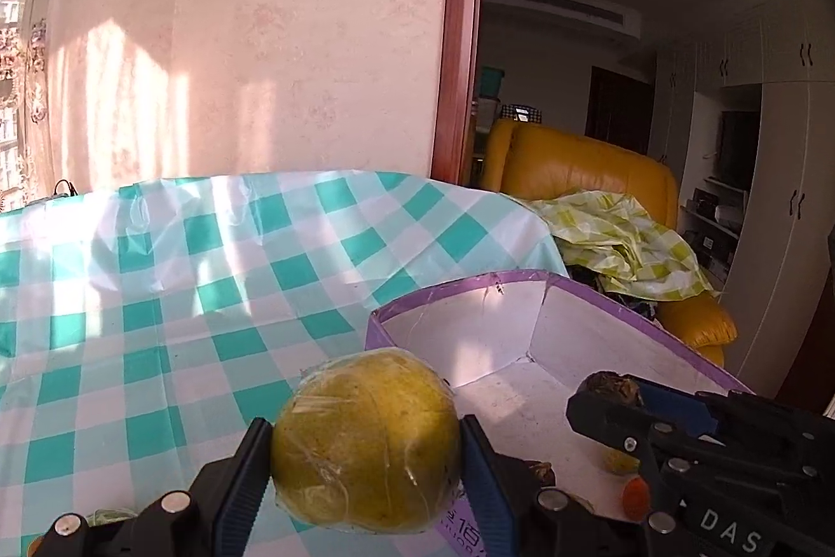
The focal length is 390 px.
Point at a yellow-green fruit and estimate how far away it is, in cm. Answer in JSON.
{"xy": [366, 439], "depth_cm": 10.0}
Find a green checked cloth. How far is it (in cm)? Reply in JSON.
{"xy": [62, 356], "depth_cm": 38.4}
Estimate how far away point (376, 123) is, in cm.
79.7
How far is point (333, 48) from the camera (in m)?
0.734
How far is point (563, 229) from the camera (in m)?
1.033
